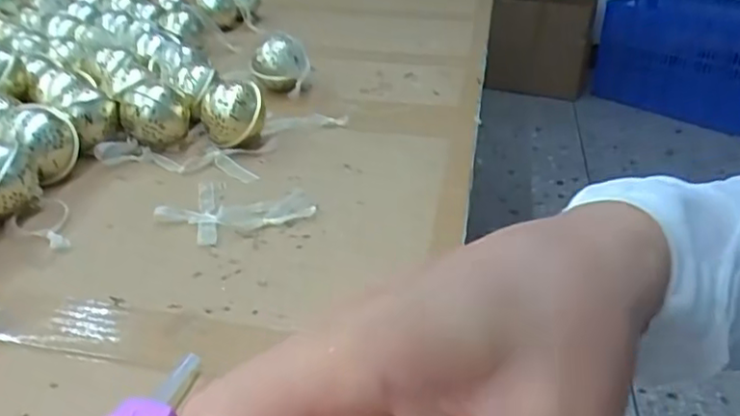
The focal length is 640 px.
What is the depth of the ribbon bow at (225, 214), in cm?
46.4
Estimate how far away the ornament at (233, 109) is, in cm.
54.2
